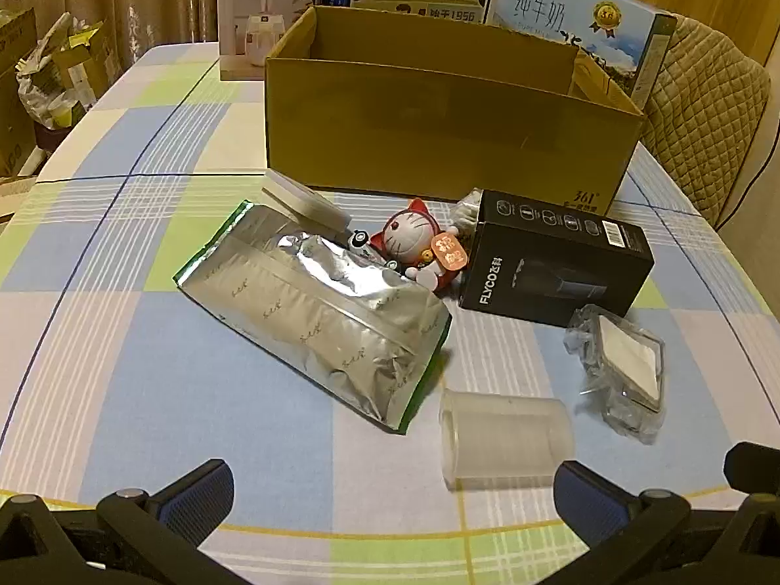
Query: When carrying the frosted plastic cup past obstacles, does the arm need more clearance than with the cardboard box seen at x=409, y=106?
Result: No.
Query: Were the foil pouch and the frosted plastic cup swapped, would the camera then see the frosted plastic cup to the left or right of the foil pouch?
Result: Left.
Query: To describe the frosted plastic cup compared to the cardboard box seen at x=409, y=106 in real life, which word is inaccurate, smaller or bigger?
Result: Bigger.
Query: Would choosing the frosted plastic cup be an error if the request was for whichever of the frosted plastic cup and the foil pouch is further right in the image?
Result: No.
